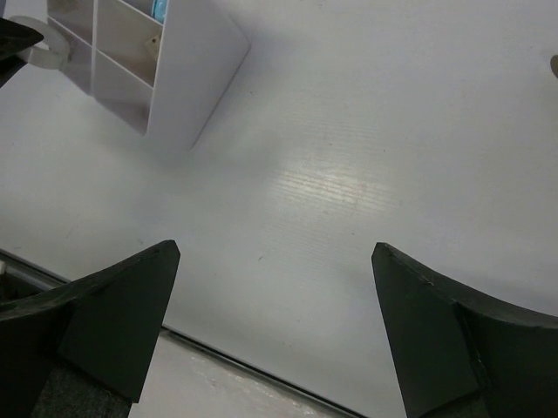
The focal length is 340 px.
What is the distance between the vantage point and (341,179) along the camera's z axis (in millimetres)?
330

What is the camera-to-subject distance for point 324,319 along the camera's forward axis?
32.7cm

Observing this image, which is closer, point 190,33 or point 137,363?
point 137,363

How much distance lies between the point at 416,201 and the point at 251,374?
239 millimetres

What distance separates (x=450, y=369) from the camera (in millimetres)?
78

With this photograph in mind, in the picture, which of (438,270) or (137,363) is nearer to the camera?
(137,363)

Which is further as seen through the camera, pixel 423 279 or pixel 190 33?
pixel 190 33

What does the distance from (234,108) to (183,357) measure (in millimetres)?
283

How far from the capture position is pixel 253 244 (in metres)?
0.360

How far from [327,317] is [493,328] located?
277mm

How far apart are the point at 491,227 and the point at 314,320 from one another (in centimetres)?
17.7

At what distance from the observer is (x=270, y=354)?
1.133 ft

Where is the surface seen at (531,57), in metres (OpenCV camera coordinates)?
(0.201, -0.123, 0.277)

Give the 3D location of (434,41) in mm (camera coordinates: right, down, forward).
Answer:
(134, -149, 306)

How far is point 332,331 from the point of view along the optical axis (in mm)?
323

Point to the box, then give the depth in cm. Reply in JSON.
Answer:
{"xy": [188, 70], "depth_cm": 32.1}

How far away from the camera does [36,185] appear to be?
498mm

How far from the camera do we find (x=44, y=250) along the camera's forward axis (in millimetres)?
483
